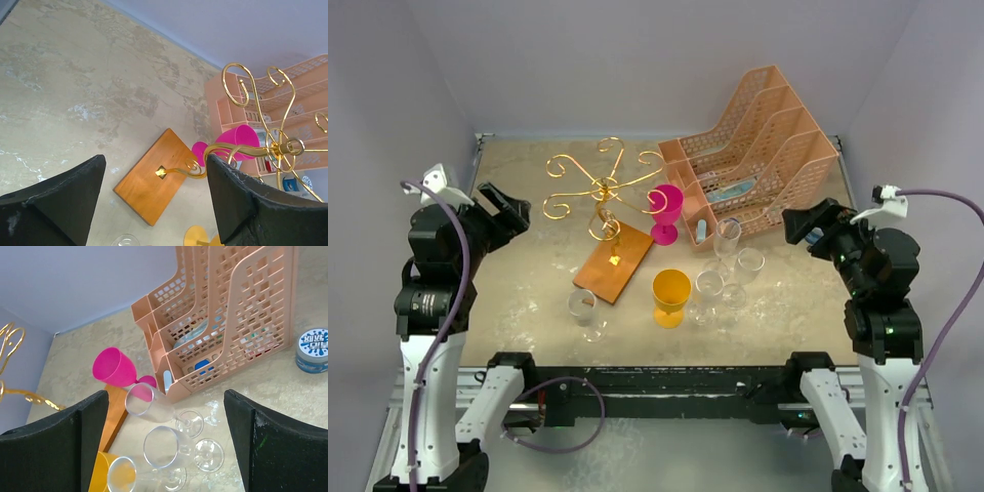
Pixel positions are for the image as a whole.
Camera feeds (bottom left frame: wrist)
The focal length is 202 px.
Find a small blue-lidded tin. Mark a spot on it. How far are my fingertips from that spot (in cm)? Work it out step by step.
Where the fingertips would meet: at (165, 393), depth ~ 15.0 cm
Small blue-lidded tin: at (312, 350), depth ~ 35.4 cm
Forward = object depth - fingertip depth = 35.4 - 15.0 = 20.4 cm
Right of the fingertips ~ 26.0 cm
Down from the fingertips ~ -5.3 cm
Total distance = sqrt(forward**2 + right**2 + down**2) = sqrt(20.4**2 + 26.0**2 + (-5.3)**2) = 33.5 cm
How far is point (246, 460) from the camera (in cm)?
10.7
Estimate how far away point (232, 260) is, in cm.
32.9
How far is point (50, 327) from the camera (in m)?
0.960
